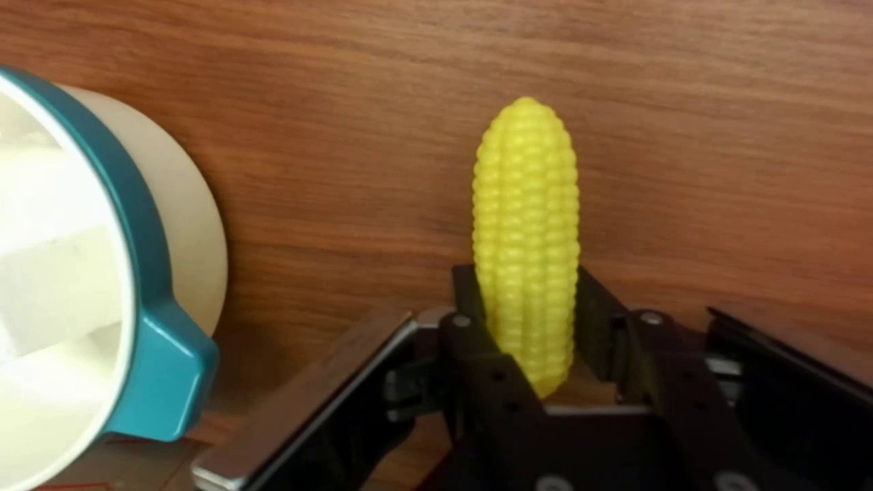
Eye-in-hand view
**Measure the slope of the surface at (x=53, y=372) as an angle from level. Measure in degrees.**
10

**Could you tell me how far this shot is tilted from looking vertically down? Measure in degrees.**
11

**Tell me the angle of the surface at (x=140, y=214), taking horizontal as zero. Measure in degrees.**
88

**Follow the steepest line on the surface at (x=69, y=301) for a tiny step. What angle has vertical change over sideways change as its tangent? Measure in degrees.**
53

